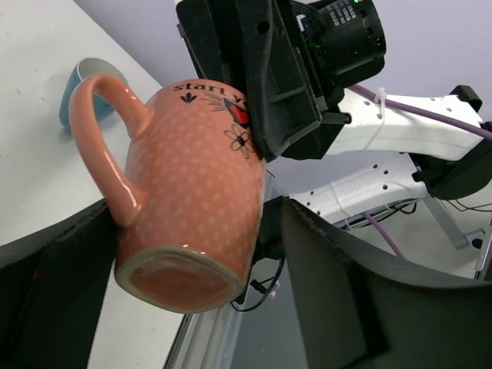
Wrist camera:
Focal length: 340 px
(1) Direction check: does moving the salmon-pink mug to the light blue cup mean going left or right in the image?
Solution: left
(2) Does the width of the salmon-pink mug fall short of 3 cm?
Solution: no
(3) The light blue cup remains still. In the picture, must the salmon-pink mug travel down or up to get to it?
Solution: up
